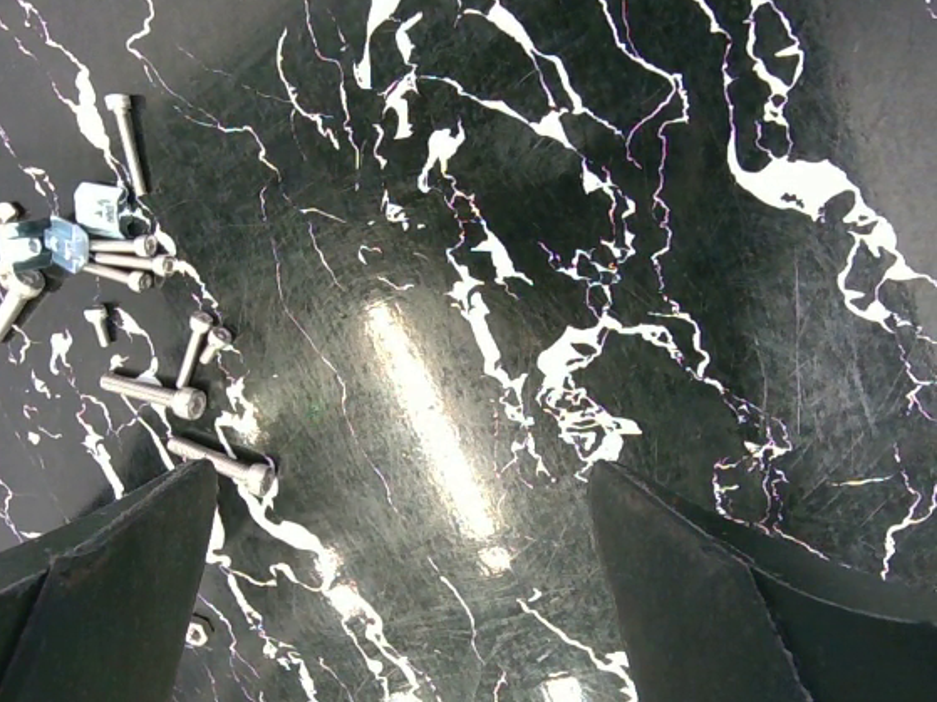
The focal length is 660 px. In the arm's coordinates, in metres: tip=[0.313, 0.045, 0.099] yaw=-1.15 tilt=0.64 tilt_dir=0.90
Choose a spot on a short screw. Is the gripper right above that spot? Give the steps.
Short screw: pixel (119, 103)
Going straight down, the gripper lands at: (485, 371)
Gap right in the image ≈ -0.131 m
Gap up in the image ≈ 0.092 m
Image right, in the arm's axes = (cos(yaw), sin(yaw)) = (cos(-1.15), sin(-1.15)) = (0.408, -0.913)
Image up, in the arm's axes = (-sin(yaw), cos(yaw)) = (0.913, 0.408)
Move = gap right · image right + gap up · image up = -0.131 · (0.408, -0.913) + 0.092 · (0.913, 0.408) = (0.031, 0.157) m
Goal = tip + move = (0.313, 0.045) + (0.031, 0.157) = (0.344, 0.202) m
Distance to move = √(0.031² + 0.157²) = 0.160 m
Lined up (within 0.02 m)? 0.160 ≥ 0.02, so no
